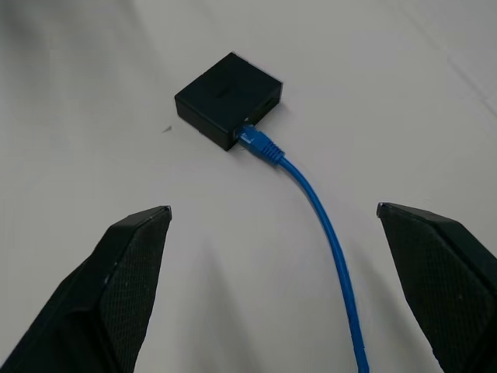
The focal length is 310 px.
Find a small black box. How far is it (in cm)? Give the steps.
Position in the image: (231, 96)
Edge pixels: (196, 128), (258, 69)
Size in pixels = sqrt((258 - 196)^2 + (128 - 69)^2) = 86 px
Actual size ≈ 5.4 cm
Depth = focal length * actual size / size in pixels = 310 * 5.4 / 86 = 19.5 cm
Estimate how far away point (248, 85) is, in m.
0.187
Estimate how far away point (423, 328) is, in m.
0.077
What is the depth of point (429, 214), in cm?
8.4
